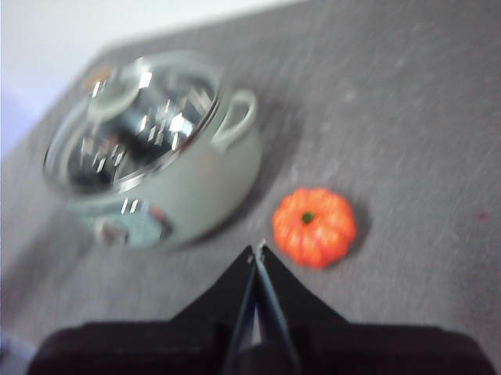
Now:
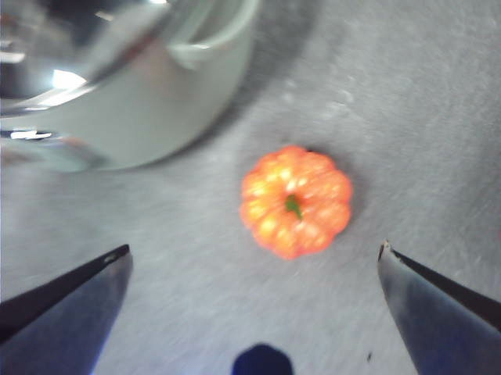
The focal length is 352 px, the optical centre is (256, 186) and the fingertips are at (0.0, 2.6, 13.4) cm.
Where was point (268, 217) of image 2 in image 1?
[293, 232]
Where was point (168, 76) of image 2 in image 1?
[210, 159]
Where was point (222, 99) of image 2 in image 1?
[248, 181]
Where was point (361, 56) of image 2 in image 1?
[337, 142]
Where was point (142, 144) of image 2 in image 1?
[198, 210]
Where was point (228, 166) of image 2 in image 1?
[261, 227]
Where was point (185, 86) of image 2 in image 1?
[221, 166]
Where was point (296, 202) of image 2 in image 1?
[310, 216]
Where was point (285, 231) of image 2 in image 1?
[307, 238]
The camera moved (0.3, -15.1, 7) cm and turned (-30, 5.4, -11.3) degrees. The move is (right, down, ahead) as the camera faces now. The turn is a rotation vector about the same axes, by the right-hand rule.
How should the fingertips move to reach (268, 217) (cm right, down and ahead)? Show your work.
Same point in image 1: (293, 232)
Lens distortion: small
Without the rotation = (293, 232) rotated by (30, -5.4, 11.3) degrees = (270, 45)
Disparity in y = 45 - 217 = -172 px
Pixels from centre = 45 - 186 = -141 px
Depth = (focal length × move down - pixels from centre × move ahead) / disparity = (352 × (-15.1) - (-141) × 7) / (-172) = (-5315.2 - (-987)) / (-172) = -4328.2 / (-172) = 25.2 cm
Right of the camera = (x - centre x) × depth / focal length = (268 - 256) × 25.2 / 352 = 0.9 cm
Down from the camera = (y - centre y) × depth / focal length = (217 - 186) × 25.2 / 352 = 2.2 cm
Offset = (right, down, depth) - fingertips = (0.9, 2.2, 25.2) - (0.0, 2.6, 13.4) = (0.9, -0.4, 11.8) cm
Between the fingers? no
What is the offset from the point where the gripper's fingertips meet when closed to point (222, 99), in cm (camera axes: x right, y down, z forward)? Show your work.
Same point in image 1: (248, 181)
Lens distortion: small
Without the rotation = (248, 181) rotated by (30, -5.4, 11.3) degrees = (232, -29)
Disparity in y = -29 - 99 = -128 px
Pixels from centre = -29 - 186 = -215 px
Depth = (focal length × move down - pixels from centre × move ahead) / disparity = (352 × (-15.1) - (-215) × 7) / (-128) = (-5315.2 - (-1505)) / (-128) = -3810.2 / (-128) = 29.8 cm
Right of the camera = (x - centre x) × depth / focal length = (222 - 256) × 29.8 / 352 = -2.9 cm
Down from the camera = (y - centre y) × depth / focal length = (99 - 186) × 29.8 / 352 = -7.4 cm
Offset = (right, down, depth) - fingertips = (-2.9, -7.4, 29.8) - (0.0, 2.6, 13.4) = (-2.9, -10.0, 16.4) cm
Between the fingers? no
